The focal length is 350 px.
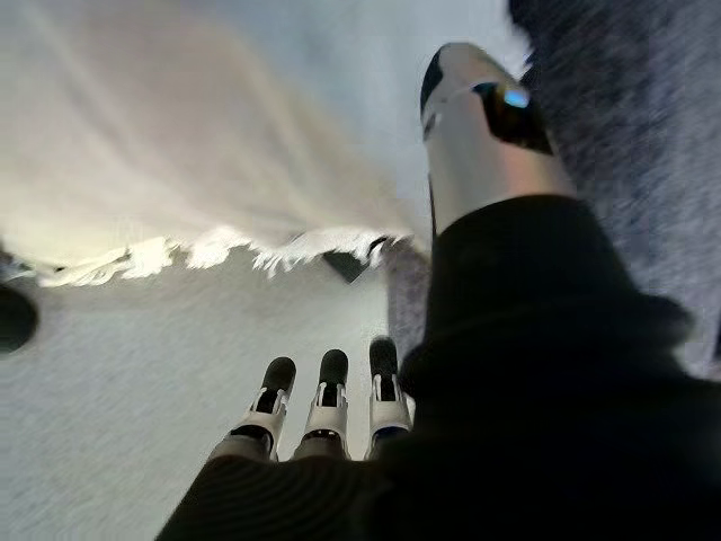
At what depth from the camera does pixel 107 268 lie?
263mm

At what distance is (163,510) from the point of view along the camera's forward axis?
0.29 metres

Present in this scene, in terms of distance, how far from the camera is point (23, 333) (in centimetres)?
23.4
